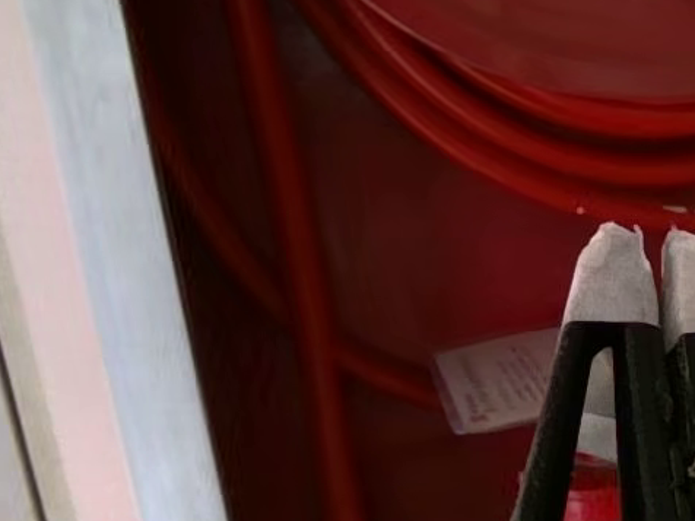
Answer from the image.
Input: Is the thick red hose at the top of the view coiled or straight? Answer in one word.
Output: Coiled
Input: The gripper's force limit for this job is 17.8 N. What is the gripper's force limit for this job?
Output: The gripper's force limit is 17.8 N.
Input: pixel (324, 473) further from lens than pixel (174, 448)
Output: Yes
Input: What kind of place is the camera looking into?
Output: A red fire hose cabinet
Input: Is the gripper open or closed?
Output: Closed or nearly closed
